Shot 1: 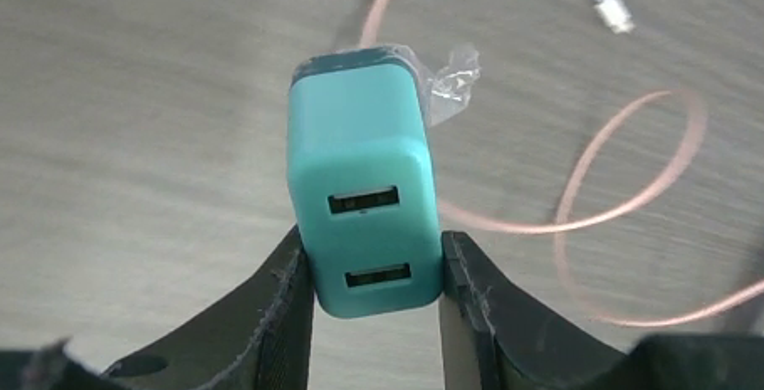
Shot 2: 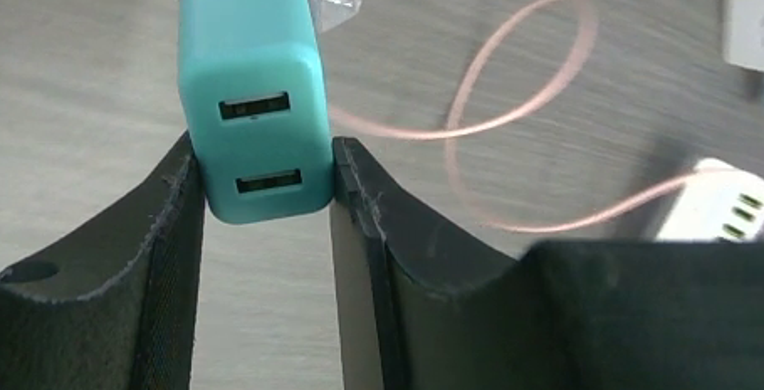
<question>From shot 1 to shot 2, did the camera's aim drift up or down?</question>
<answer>down</answer>
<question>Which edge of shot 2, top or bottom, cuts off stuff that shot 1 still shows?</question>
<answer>top</answer>
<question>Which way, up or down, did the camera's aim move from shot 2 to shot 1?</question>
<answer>up</answer>
